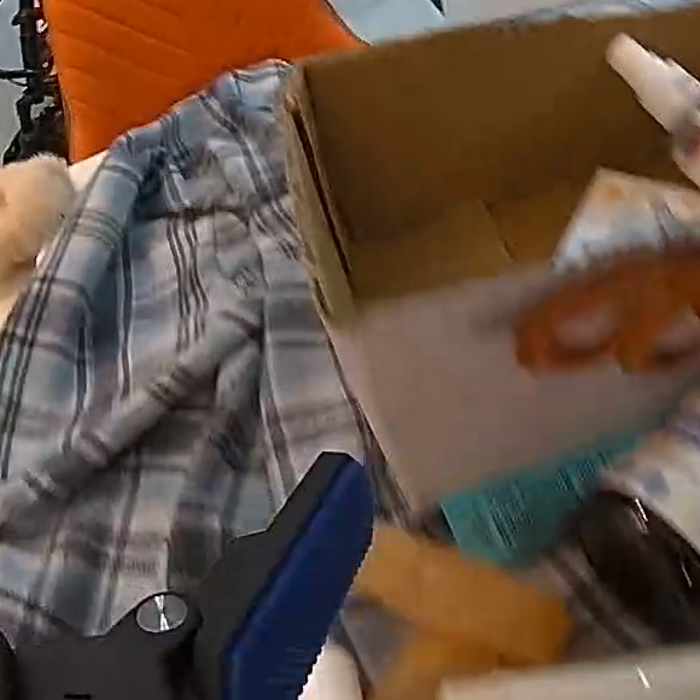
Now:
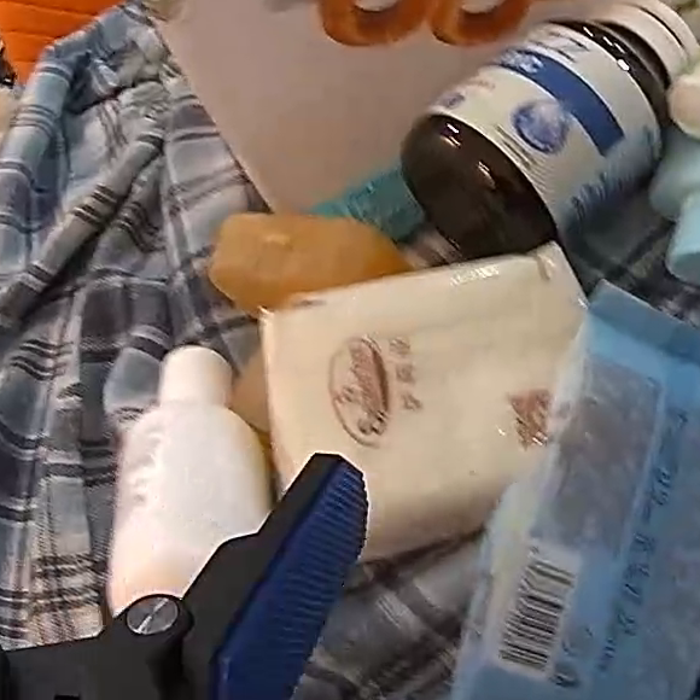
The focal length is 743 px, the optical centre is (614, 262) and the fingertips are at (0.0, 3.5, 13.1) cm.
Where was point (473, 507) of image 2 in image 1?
out of view
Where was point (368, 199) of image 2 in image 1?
[512, 503]
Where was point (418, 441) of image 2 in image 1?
out of view
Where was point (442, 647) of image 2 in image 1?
out of view
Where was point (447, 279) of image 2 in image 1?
[632, 673]
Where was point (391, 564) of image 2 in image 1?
out of view
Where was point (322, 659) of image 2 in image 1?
out of view
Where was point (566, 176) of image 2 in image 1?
out of view
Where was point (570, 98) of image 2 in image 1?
out of view
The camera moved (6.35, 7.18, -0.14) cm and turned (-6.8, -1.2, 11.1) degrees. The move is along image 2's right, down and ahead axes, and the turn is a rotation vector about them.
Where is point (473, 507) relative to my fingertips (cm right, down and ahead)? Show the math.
In image 1: out of view, so can't triangulate
Depth by eye: about 14.9 cm
Right of the camera: about -3.0 cm
Down from the camera: about 5.2 cm
Offset = (right, down, depth) - fingertips = (-3.0, 5.2, 14.9) - (0.0, 3.5, 13.1) = (-3.0, 1.7, 1.8) cm
If I closed now, would that point be between the fingertips? no
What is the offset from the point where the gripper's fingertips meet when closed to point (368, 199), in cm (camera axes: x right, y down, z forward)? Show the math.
In image 1: (512, 503)
Lens distortion: small
Without the rotation = (512, 503) rotated by (6.8, 1.2, -11.1) degrees = (569, 422)
Parallax in y = 422 - 199 = 223 px
Pixels from centre = 422 - 262 = 160 px
Depth = (focal length * move down - pixels from centre * move ahead) / parallax = (743 * 7.18 - 160 * (-0.14)) / 223 = (5334.74 - (-22.4)) / 223 = 5357.14 / 223 = 24.0 cm
Right of the camera: about -8.3 cm
Down from the camera: about -2.1 cm
Offset = (right, down, depth) - fingertips = (-8.3, -2.1, 24.0) - (0.0, 3.5, 13.1) = (-8.3, -5.6, 10.9) cm
If I closed now, would that point be between the fingertips? no
